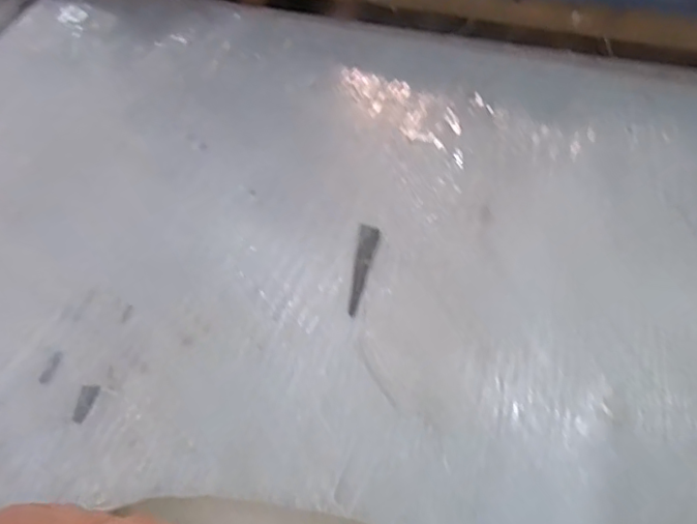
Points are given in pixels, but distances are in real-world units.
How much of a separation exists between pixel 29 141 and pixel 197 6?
450 millimetres

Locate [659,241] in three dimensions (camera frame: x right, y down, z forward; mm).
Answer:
(467, -30, 899)

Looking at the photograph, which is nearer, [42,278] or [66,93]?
[42,278]

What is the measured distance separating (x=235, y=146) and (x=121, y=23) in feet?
1.538

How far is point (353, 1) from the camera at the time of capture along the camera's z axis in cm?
124.2

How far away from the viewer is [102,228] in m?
0.992

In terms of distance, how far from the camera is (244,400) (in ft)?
2.646

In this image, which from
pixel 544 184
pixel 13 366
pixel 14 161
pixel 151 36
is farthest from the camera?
pixel 151 36

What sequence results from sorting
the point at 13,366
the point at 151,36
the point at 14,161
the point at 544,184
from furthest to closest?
the point at 151,36
the point at 14,161
the point at 544,184
the point at 13,366

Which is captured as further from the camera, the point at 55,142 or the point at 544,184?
the point at 55,142

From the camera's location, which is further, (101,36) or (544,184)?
(101,36)

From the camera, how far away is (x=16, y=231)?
39.72 inches

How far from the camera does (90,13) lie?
1.351m

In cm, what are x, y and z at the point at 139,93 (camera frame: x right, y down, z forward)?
(-39.6, -31.8, 115.8)

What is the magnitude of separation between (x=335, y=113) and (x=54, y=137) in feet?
1.705

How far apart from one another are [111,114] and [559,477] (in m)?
0.972

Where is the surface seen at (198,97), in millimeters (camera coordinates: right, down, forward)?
(-285, -311, 1159)

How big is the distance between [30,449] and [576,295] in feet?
2.513

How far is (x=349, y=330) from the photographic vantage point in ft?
2.768

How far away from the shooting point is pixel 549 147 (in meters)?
0.989

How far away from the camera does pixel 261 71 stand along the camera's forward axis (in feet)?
3.902

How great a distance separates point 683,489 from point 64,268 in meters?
0.898

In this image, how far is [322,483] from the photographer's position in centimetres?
73.0
